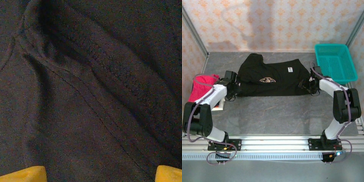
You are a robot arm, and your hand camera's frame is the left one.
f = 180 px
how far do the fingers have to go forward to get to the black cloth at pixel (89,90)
around 4.4 centimetres
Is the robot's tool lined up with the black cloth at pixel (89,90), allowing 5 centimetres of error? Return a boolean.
true
